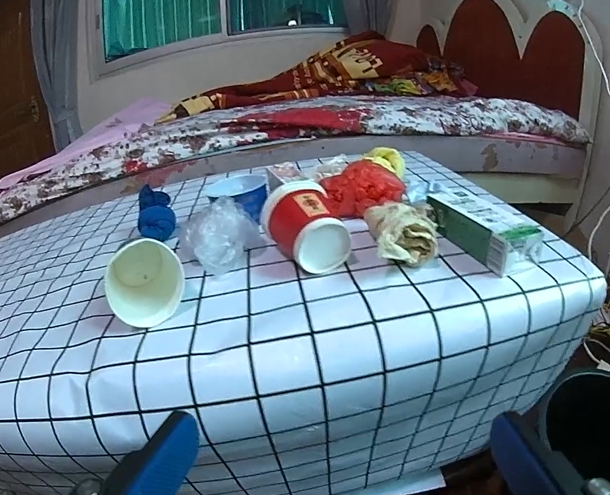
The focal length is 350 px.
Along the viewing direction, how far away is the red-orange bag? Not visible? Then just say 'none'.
39.7 cm
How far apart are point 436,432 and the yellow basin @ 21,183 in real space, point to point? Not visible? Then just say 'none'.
none
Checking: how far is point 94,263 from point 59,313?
10.9 cm
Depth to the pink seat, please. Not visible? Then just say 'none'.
none
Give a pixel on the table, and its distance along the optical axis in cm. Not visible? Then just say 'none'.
294,359, 23.0 cm
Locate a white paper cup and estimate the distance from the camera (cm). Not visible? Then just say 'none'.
144,283, 29.0 cm
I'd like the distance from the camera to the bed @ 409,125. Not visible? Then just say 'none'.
76.5 cm
